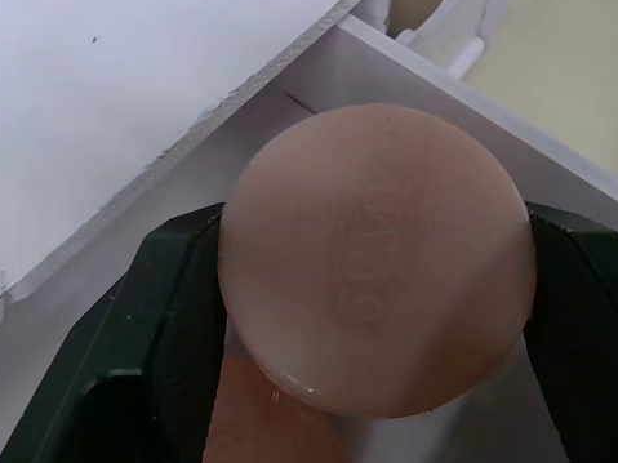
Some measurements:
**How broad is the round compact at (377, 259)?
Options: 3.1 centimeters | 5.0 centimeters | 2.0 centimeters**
5.0 centimeters

